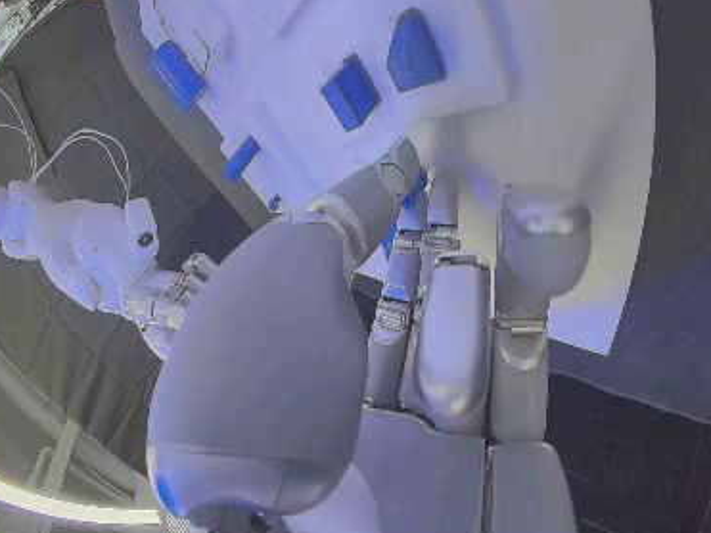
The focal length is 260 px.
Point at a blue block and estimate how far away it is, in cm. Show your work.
Location: (414, 62)
Edge pixels: (398, 20), (422, 85)
Apparent size = √((422 − 398)² + (85 − 20)²) = 69 px
Real size ≈ 2.1 cm
Distance from the camera = focal length × real size ÷ apparent size = 260 × 2.1 ÷ 69 = 7.9 cm
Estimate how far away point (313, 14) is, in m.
0.105
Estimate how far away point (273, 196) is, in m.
0.328
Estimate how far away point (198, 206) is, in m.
1.242
